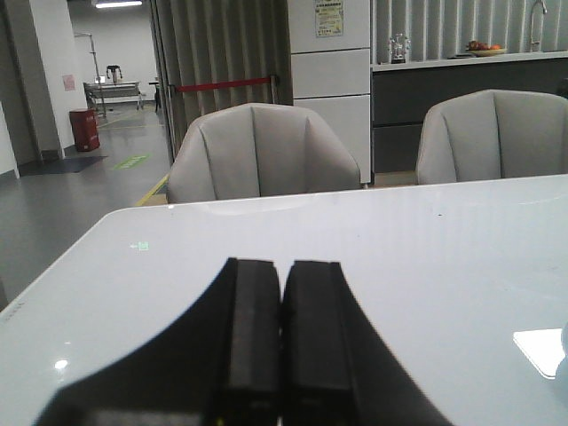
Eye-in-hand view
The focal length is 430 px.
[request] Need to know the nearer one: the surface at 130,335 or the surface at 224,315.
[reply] the surface at 224,315
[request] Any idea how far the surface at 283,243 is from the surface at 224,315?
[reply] about 23.4 in
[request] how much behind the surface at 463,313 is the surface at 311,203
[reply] about 15.4 in
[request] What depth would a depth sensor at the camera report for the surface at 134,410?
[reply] about 2.4 in
